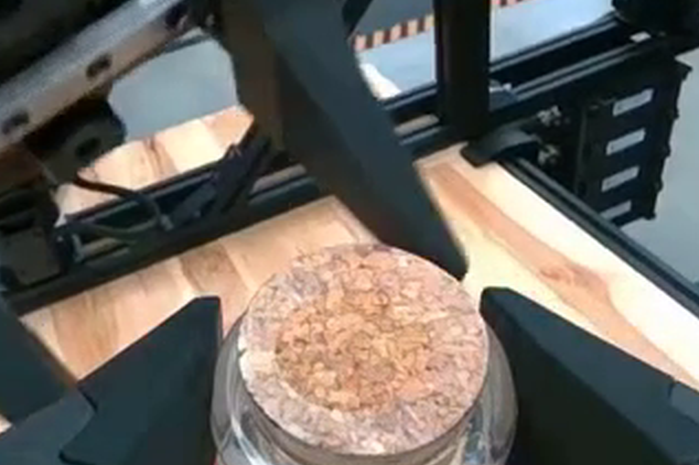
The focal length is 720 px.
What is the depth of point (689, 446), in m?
0.061
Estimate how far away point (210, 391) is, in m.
0.090
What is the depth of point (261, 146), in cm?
53.6
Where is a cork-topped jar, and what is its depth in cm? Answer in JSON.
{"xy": [364, 391], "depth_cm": 8.0}
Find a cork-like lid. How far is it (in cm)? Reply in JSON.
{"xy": [364, 347], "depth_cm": 8.4}
